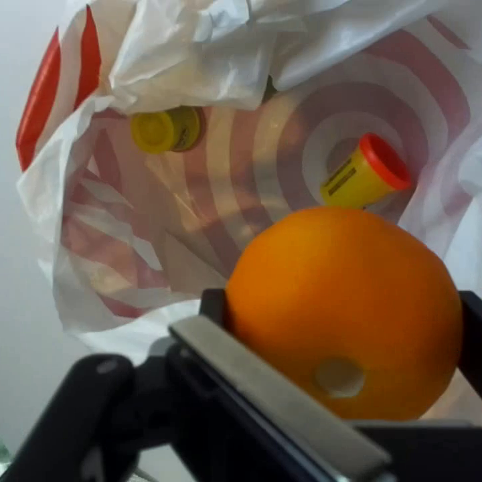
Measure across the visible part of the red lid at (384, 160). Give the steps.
Real span ≈ 4.9 cm
Edge pixels: (362, 136), (408, 186)
Span in pixels = √((408 − 362)² + (186 − 136)²) = 68 px
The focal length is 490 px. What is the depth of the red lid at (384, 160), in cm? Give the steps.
Distance from the camera = focal length × real span / span in pixels = 490 × 4.9 / 68 = 35.3 cm
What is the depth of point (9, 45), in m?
0.46
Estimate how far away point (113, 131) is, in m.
0.41
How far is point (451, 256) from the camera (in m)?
0.29
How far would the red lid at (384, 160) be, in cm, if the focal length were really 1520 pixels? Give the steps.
Distance from the camera = focal length × real span / span in pixels = 1520 × 4.9 / 68 = 109.5 cm
